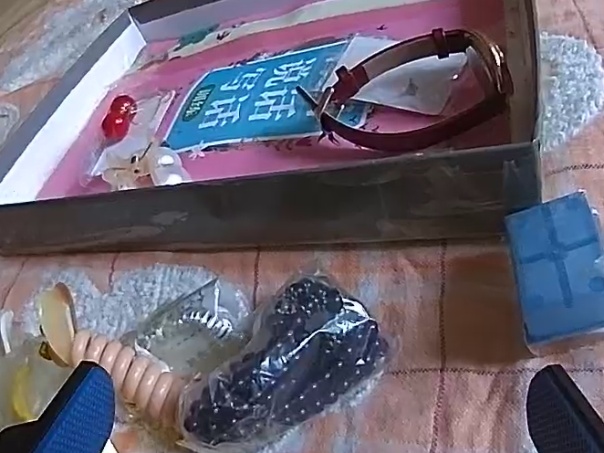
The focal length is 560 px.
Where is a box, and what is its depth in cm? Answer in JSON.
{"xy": [317, 192], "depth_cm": 19.3}
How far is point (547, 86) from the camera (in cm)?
23.2
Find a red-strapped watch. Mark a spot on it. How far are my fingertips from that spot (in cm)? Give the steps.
Where the fingertips would meet: at (325, 376), depth ≈ 12.9 cm
Red-strapped watch: at (484, 56), depth ≈ 21.3 cm
Forward = object depth − fingertip depth = 21.3 − 12.9 = 8.4 cm
Right of the fingertips ≈ 6.5 cm
Down from the fingertips ≈ -10.3 cm
Straight-line distance = √(forward² + right² + down²) = √(8.4² + 6.5² + (-10.3)²) = 14.8 cm
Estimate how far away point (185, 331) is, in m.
0.202
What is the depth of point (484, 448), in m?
0.147
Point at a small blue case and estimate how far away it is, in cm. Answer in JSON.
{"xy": [570, 295], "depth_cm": 14.7}
